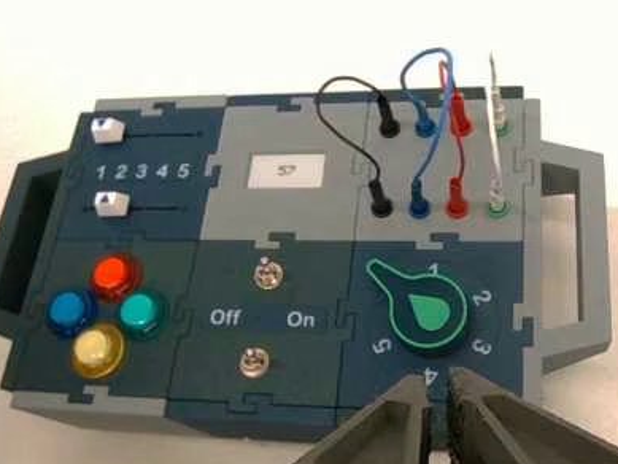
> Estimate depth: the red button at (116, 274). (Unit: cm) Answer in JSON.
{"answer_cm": 41.2}
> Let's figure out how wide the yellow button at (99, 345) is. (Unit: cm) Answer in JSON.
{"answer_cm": 3.0}
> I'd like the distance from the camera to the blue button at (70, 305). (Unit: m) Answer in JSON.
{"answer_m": 0.410}
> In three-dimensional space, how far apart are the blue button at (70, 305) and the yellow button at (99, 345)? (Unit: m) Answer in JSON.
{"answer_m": 0.035}
